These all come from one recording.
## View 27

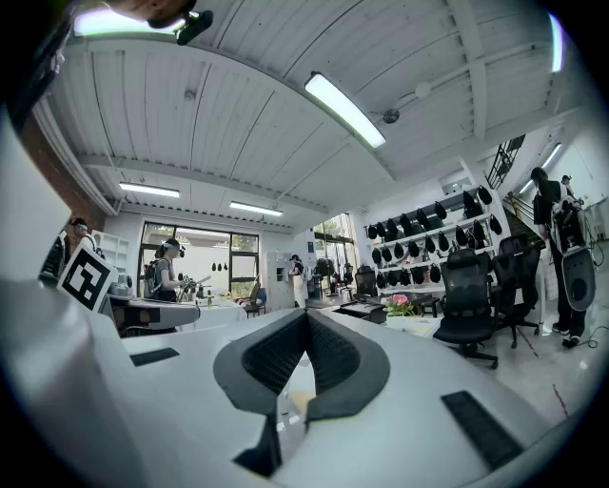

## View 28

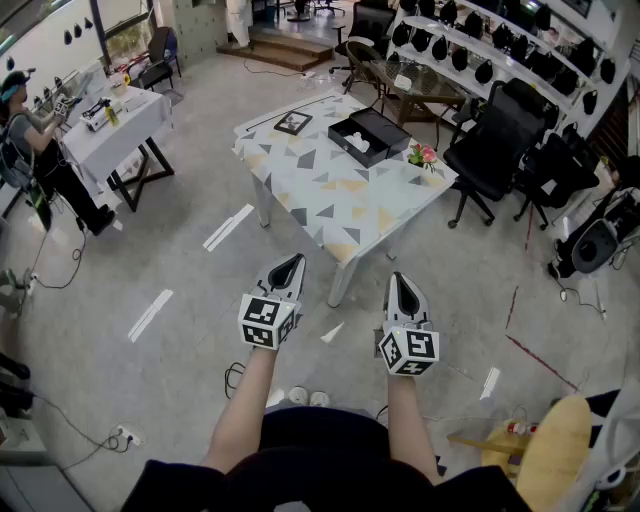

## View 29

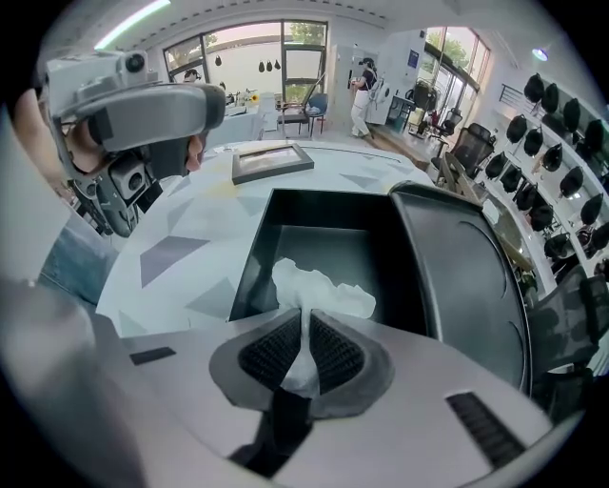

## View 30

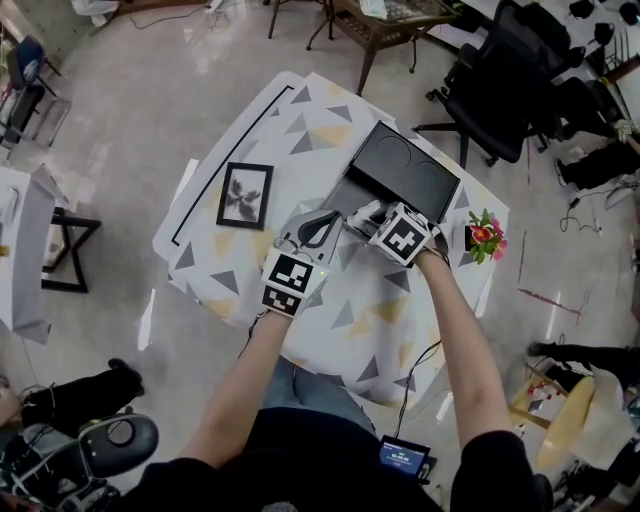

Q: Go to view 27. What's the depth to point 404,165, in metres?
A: The z-distance from the camera to point 404,165 is 2.33 m.
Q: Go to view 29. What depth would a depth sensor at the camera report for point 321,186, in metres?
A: Point 321,186 has a depth from the camera of 0.23 m.
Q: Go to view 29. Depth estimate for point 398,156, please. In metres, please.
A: Looking through the camera, point 398,156 is about 0.34 m away.
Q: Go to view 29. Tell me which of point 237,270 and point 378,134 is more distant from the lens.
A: Comparing how far point 237,270 and point 378,134 are from the camera, the farther is point 378,134.
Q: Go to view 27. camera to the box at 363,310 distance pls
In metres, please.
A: The box at 363,310 appears at a camera distance of 0.66 m.
